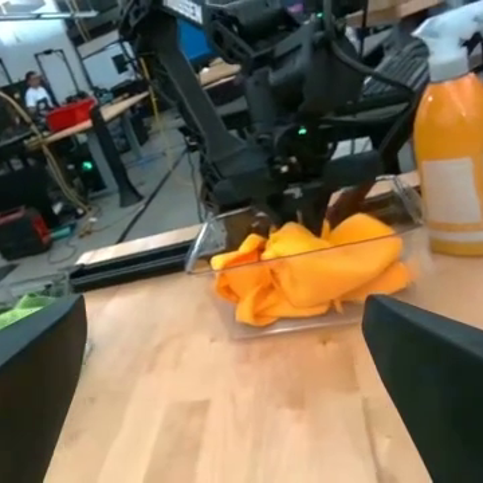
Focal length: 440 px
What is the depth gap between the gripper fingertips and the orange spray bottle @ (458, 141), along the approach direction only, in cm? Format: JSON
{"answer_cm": 35}

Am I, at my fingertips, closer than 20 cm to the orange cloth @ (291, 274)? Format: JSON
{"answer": false}

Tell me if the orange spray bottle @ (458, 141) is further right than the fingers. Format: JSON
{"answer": true}

